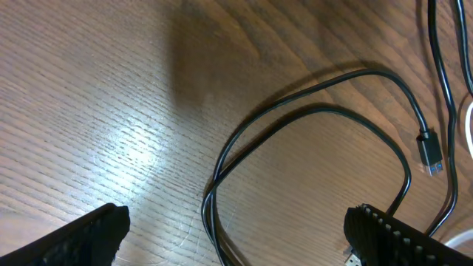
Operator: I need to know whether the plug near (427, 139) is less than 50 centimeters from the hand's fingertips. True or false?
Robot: True.
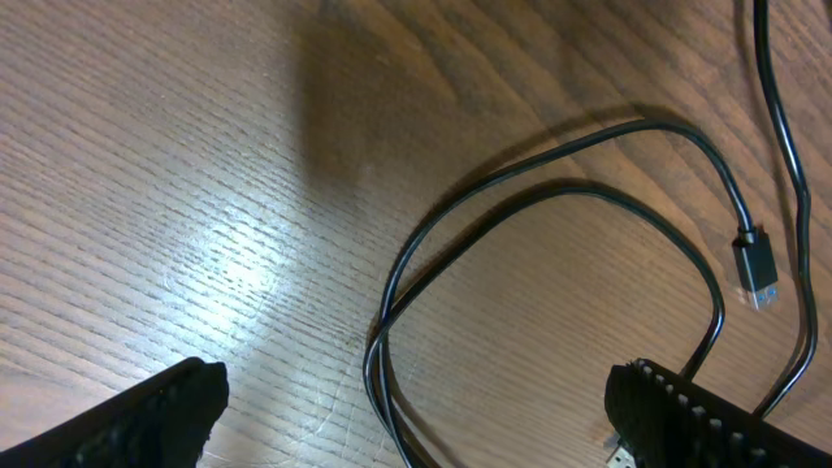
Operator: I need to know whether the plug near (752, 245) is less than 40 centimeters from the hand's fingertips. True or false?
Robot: True.
